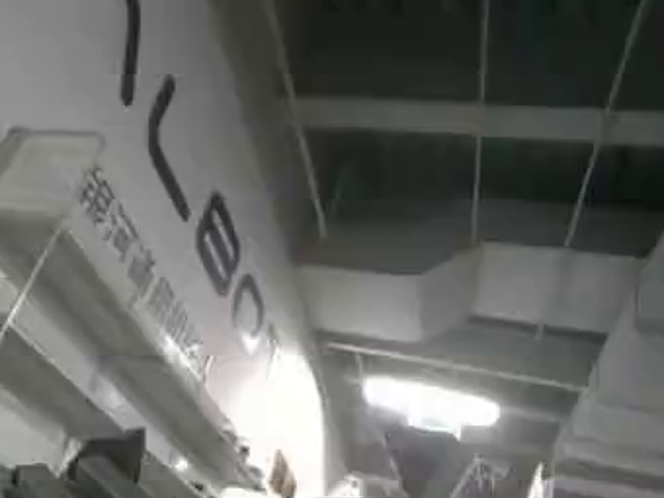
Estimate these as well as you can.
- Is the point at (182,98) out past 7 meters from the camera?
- No
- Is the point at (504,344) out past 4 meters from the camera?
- Yes
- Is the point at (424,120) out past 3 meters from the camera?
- Yes
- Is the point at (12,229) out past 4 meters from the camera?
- No
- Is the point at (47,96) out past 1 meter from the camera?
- Yes
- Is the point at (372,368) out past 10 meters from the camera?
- No
